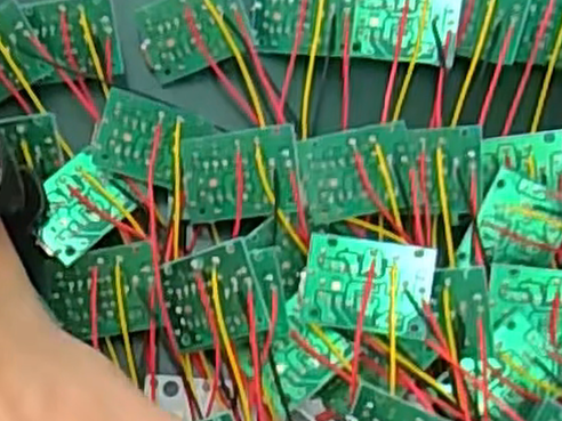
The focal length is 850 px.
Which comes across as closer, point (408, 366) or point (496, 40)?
point (408, 366)

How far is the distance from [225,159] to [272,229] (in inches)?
1.01

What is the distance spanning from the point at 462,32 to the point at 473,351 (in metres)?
0.104

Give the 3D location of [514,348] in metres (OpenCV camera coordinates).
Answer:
(0.065, 0.039, 0.246)

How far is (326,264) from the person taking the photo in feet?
0.801

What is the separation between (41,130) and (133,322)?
6.7 cm

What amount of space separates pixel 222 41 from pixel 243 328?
99 millimetres

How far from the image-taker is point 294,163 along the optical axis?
255 mm

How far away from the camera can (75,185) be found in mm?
259

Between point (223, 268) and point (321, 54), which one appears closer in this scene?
point (223, 268)

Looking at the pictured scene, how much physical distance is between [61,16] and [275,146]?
8.5cm

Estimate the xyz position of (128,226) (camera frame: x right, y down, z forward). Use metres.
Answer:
(-0.046, 0.005, 0.255)

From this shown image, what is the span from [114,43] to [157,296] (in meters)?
0.087

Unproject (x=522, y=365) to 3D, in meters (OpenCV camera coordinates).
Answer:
(0.067, 0.044, 0.246)

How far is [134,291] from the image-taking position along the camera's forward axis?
24.9cm

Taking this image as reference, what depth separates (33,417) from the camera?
191 mm

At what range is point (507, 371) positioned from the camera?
0.804 ft

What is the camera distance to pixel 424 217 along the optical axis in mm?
266

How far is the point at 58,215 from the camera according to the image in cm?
25.5

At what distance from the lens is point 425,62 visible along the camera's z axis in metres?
0.284

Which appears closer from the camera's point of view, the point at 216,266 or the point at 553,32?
the point at 216,266
